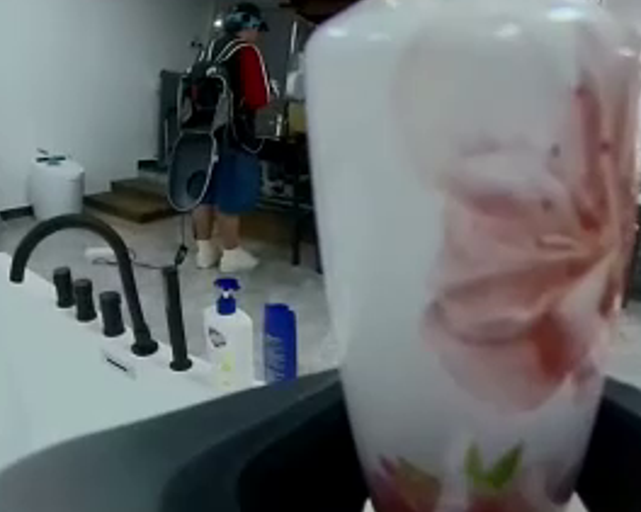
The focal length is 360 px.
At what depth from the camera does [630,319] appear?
5.953 feet

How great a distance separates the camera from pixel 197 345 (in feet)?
6.026

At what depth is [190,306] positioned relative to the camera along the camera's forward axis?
217.0 cm

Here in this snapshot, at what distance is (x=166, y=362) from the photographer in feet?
2.515

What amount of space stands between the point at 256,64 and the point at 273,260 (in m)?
1.369

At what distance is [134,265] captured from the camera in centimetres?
262.2

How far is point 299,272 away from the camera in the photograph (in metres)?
2.641

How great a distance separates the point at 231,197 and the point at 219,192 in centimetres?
8.0

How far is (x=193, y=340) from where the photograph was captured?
1.877 m

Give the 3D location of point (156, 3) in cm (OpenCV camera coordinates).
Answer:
(-205.3, -264.1, 370.5)

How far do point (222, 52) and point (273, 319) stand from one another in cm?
194.7

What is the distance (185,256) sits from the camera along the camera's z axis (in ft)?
9.008

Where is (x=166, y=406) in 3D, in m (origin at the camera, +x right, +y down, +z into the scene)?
(-0.274, 0.257, 0.660)

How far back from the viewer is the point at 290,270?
2689 mm

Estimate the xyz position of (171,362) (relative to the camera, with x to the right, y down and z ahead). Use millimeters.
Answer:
(-296, 208, 759)
